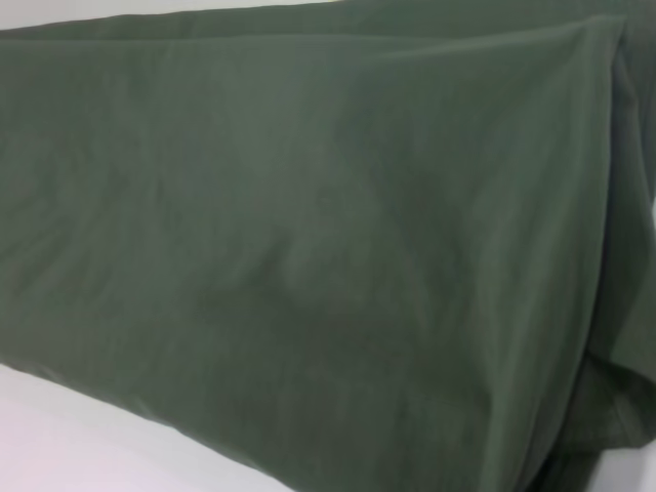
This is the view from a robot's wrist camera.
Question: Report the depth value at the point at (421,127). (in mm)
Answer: 290 mm

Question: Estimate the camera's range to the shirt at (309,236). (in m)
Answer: 0.28 m

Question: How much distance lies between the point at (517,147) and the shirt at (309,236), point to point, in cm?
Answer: 10 cm

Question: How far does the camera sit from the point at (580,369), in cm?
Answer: 22 cm

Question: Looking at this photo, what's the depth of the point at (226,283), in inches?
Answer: 11 in

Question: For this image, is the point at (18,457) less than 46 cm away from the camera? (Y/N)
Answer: Y

